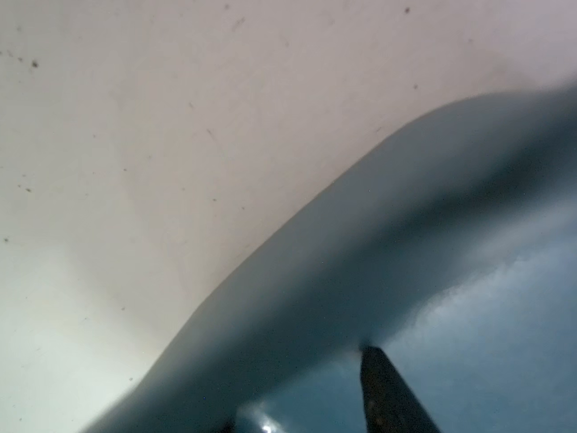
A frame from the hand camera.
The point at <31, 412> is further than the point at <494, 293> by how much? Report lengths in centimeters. Roughly 7.4 cm
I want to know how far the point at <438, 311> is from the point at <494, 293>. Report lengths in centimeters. Roughly 1.7 cm
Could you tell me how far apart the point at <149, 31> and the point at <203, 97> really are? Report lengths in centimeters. Roughly 2.0 cm
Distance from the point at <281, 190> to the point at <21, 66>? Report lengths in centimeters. Roughly 8.3 cm
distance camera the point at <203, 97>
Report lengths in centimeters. Roughly 8.2 cm
